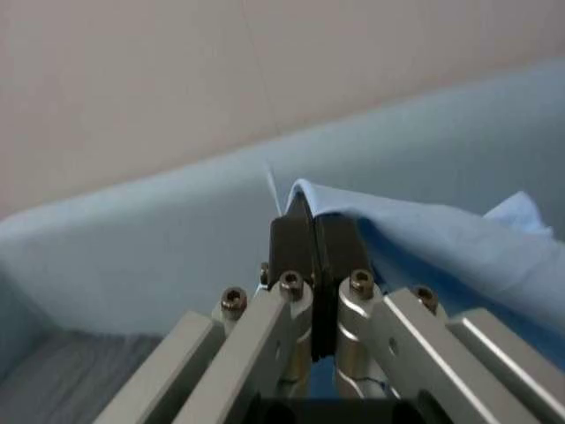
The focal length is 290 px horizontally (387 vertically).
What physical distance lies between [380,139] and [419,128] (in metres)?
0.065

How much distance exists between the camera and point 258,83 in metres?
0.639

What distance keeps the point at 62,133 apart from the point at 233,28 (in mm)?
662

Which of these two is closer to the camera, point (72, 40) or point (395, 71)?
point (395, 71)

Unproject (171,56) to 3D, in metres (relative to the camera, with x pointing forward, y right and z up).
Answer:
(0.670, -0.255, 0.277)

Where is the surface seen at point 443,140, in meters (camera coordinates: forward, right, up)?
(0.459, 0.263, 0.089)

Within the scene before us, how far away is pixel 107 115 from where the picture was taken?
0.805m

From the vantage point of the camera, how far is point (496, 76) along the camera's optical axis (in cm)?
48.9

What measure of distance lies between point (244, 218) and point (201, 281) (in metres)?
0.220

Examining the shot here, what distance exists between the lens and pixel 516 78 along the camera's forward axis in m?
0.463

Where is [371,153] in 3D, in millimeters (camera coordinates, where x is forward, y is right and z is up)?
(507, 161, 80)

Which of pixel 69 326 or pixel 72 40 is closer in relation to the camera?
pixel 72 40

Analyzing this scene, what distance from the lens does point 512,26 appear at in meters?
0.466

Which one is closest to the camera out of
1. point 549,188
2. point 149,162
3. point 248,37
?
point 549,188

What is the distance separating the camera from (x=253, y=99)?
0.657 meters

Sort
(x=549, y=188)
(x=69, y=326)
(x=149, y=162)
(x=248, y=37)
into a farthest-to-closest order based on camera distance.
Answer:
(x=69, y=326) → (x=149, y=162) → (x=248, y=37) → (x=549, y=188)

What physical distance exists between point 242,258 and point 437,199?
41.5cm

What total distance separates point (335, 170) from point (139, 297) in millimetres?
691

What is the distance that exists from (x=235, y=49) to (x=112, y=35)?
1.064 feet

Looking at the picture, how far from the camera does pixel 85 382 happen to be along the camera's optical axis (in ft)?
2.858

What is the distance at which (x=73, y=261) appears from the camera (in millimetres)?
920

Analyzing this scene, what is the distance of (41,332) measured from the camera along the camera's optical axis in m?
1.180
